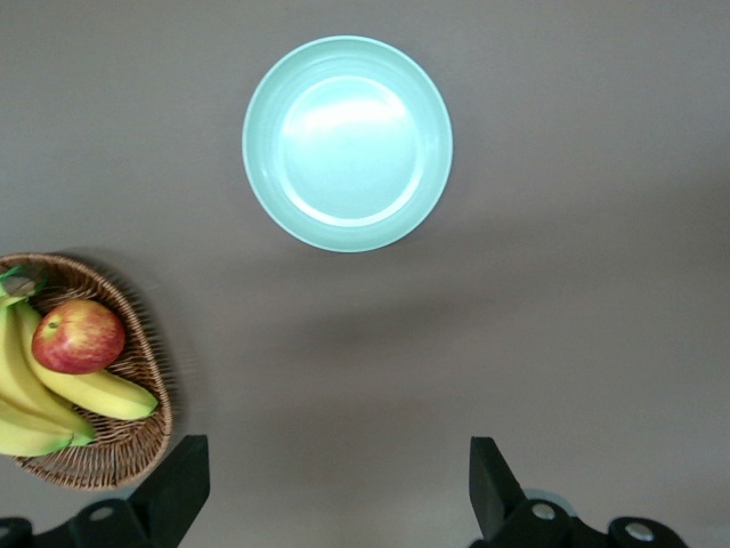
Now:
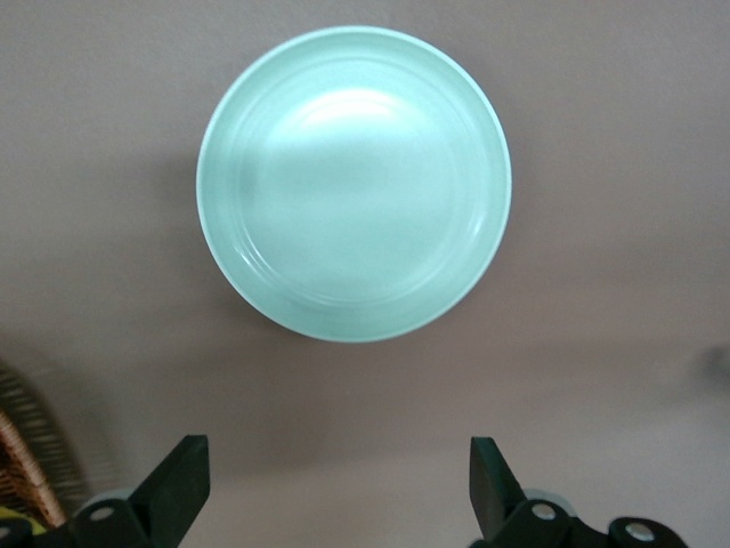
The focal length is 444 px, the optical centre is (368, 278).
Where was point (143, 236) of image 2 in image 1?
[213, 189]
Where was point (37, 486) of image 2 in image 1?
[150, 362]
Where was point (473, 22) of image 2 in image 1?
[416, 25]
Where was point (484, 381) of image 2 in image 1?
[464, 292]
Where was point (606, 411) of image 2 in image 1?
[576, 319]
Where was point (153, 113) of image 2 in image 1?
[218, 108]
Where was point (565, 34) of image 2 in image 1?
[482, 24]
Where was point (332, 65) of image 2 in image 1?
[323, 63]
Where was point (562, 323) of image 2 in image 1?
[522, 240]
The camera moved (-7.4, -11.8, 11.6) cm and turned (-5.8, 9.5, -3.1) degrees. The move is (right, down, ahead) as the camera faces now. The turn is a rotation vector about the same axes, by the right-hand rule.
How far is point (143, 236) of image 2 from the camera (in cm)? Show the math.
In image 1: (213, 189)
Lens distortion: small
Without the rotation = (213, 189) rotated by (5.8, -9.5, 3.1) degrees = (126, 121)
Parallax in y = 121 - 236 = -115 px
Pixels from centre = 121 - 278 = -157 px
Depth = (focal length * move down - pixels from centre * move ahead) / parallax = (444 * (-11.8) - (-157) * 11.6) / (-115) = (-5239.2 - (-1821.2)) / (-115) = -3418 / (-115) = 29.7 cm
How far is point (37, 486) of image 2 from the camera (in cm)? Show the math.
In image 1: (150, 362)
Lens distortion: small
Without the rotation = (150, 362) rotated by (5.8, -9.5, 3.1) degrees = (50, 307)
Parallax in y = 307 - 486 = -179 px
Pixels from centre = 307 - 278 = 29 px
Depth = (focal length * move down - pixels from centre * move ahead) / parallax = (444 * (-11.8) - 29 * 11.6) / (-179) = (-5239.2 - 336.4) / (-179) = -5575.6 / (-179) = 31.1 cm
